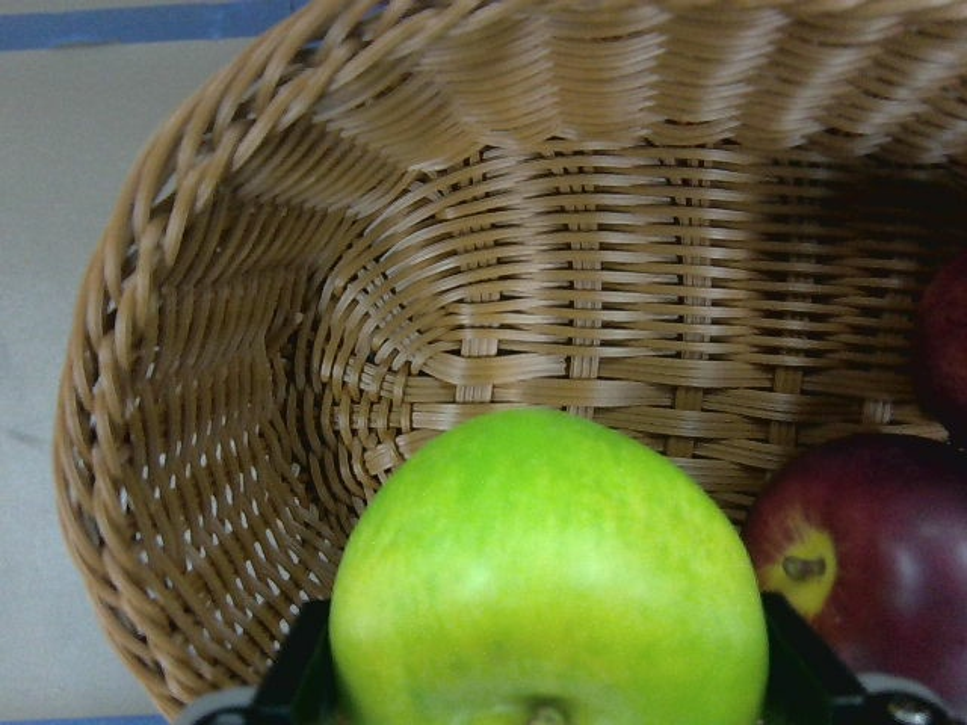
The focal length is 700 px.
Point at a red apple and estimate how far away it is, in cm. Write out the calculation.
Location: (942, 310)
Edge pixels: (939, 269), (939, 422)
Apparent span = 422 - 269 = 153 px
Real span ~ 4.4 cm
Depth = focal length * real span / apparent span = 700 * 4.4 / 153 = 20.1 cm
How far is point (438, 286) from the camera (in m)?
0.210
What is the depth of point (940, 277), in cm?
19.8
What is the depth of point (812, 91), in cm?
17.6
